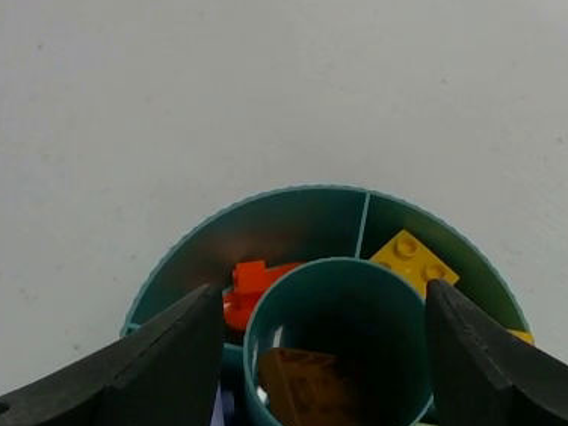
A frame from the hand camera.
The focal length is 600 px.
[request] What distance separates the yellow brick seen at [413, 260] from the camera? Give it in m.
[reply] 0.243
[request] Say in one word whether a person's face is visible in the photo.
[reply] No
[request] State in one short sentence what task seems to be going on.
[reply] The gripper seems to be sorting toy bricks by colour in a divided container.
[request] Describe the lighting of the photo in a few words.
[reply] Dim, with dark shadows
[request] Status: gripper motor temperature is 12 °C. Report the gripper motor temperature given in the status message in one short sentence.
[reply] The gripper motor temperature is 12 °C.
